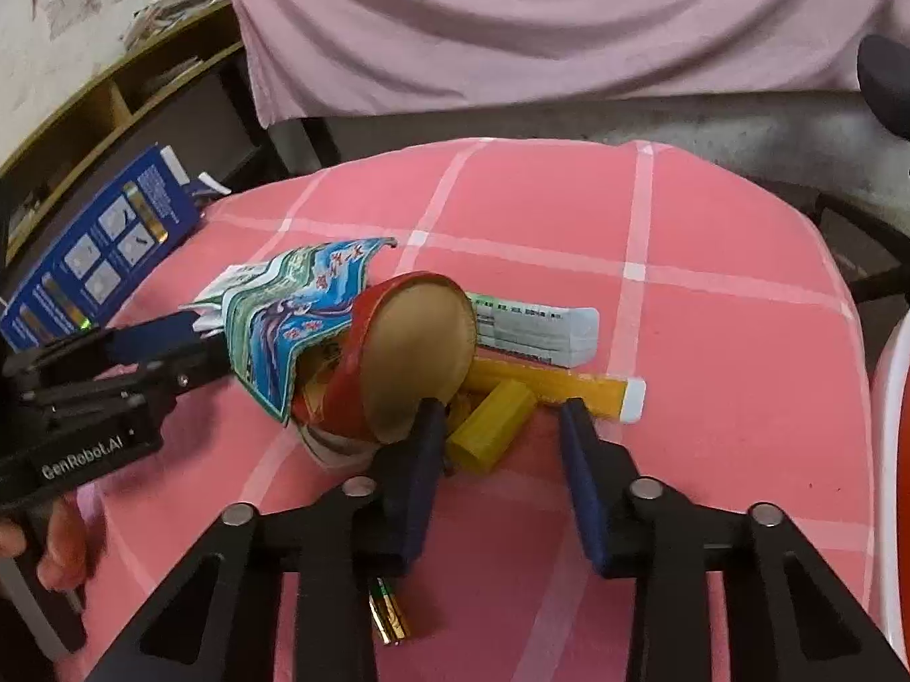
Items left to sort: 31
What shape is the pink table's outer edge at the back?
Curved and rounded
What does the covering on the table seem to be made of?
It seems to be made of fabric.
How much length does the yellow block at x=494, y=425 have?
around 3 cm
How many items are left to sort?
There are 31 items left to sort.
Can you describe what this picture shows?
Black gripper jaws reach toward a small yellow block among a red container, packets and other small items on a table, with a second gripper at the left.
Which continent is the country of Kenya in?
Kenya is in Africa.
